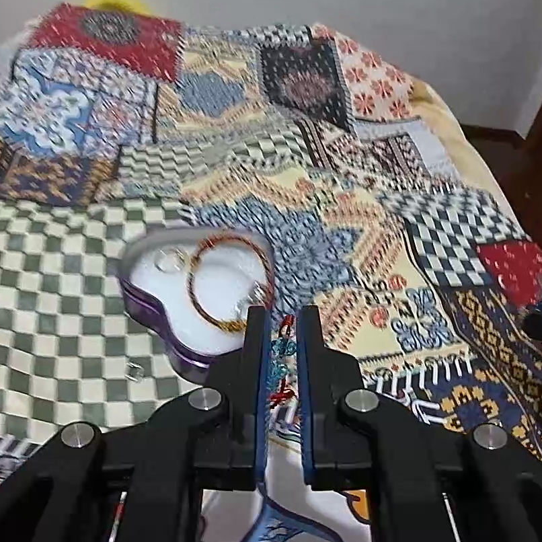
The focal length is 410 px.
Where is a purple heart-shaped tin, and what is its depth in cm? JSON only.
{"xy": [185, 314], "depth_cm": 22.9}
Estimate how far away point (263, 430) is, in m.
0.076
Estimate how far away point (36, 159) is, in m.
0.370
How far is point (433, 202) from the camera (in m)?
0.414
